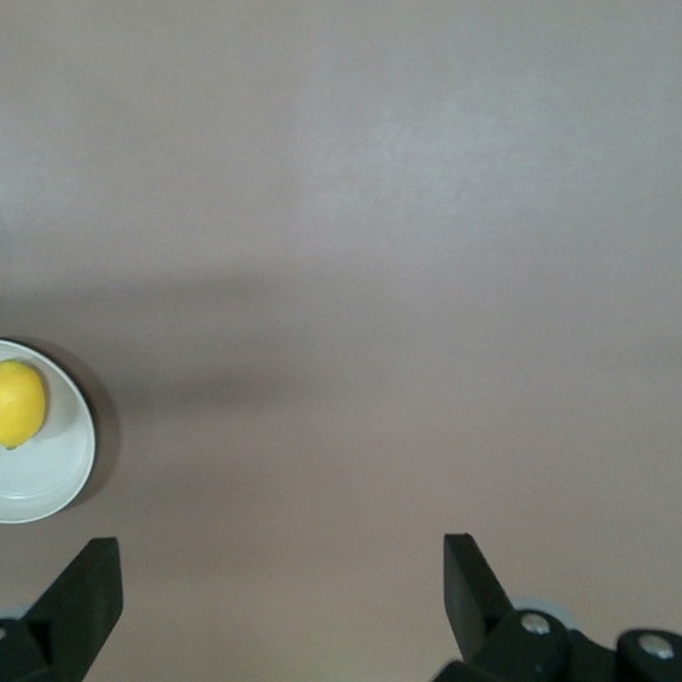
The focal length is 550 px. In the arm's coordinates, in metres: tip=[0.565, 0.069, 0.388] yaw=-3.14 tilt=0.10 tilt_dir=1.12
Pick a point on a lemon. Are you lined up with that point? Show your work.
Lemon: at (9, 390)
Where the gripper would land: (323, 322)
Error right in the picture ≈ -0.293 m
Error up in the picture ≈ -0.054 m
Picture right, in the arm's axes = (cos(yaw), sin(yaw)) = (cos(-3.14), sin(-3.14)) = (-1.000, -0.002)
Picture up, in the arm's axes = (-sin(yaw), cos(yaw)) = (0.002, -1.000)
Move = error right · picture right + error up · picture up = -0.293 · (-1.000, -0.002) + (-0.054) · (0.002, -1.000) = (0.293, 0.055) m
Goal = tip + move = (0.565, 0.069) + (0.293, 0.055) = (0.858, 0.124) m
Length of the move = √(0.293² + 0.055²) = 0.298 m
Lined up (within 0.02 m)? 0.298 ≥ 0.02, so no
